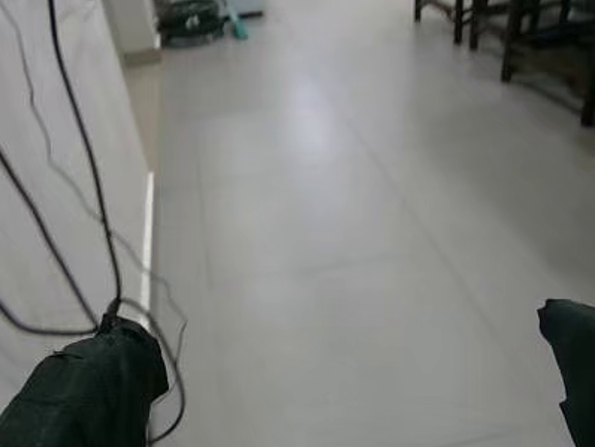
The 3D distance between pixel (x=42, y=372) and pixel (x=65, y=431) comes to 1.7 cm.
The range from the camera to pixel (x=559, y=323) is 10.0 cm.
From the camera, pixel (x=141, y=341) is more distant than pixel (x=65, y=431) by 3.3 cm.
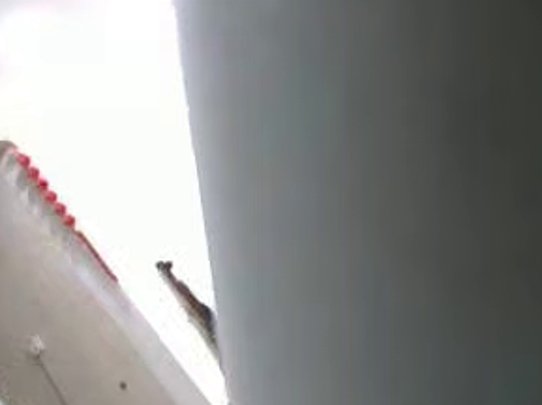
The 3D distance between pixel (x=316, y=377) and pixel (x=445, y=149) comes to 2.7 cm.
The range from the camera to pixel (x=406, y=111) is 6.9 cm.
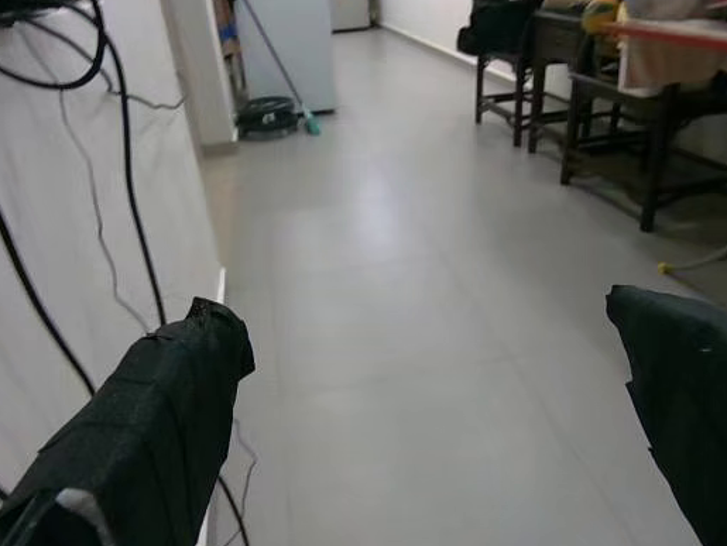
The 3D distance between pixel (x=93, y=120) and pixel (x=191, y=397) comes to 67.7 cm.
The range from the camera to pixel (x=191, y=397) is 8.1 cm.
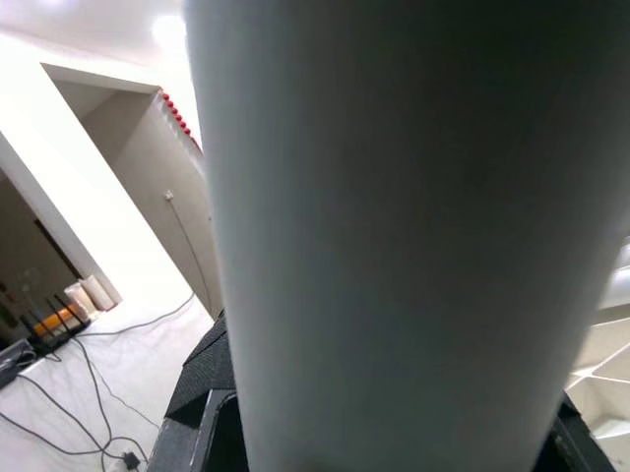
The 3D distance between pixel (x=522, y=17) and pixel (x=420, y=207) comes to 3.3 cm.
The range from the camera to pixel (x=268, y=80) is 7.1 cm.
